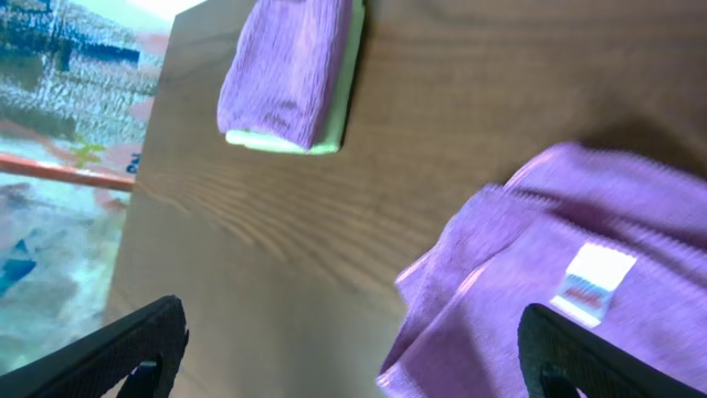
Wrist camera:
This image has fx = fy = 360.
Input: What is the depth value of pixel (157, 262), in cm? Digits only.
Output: 55.6
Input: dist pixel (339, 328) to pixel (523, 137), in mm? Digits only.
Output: 199
